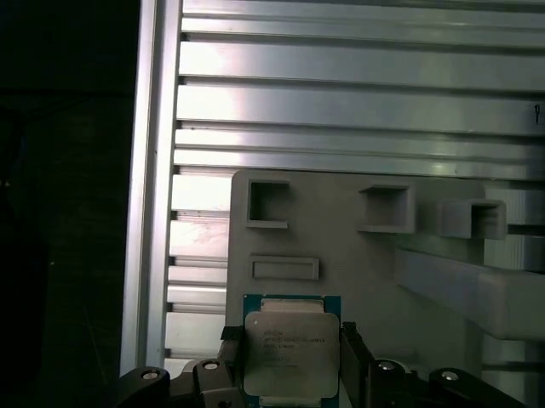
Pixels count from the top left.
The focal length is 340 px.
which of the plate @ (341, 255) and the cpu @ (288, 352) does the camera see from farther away the plate
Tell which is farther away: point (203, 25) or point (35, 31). point (35, 31)
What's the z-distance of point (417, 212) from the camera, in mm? approximately 288 mm
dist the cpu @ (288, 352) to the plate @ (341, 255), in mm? approximately 148 mm
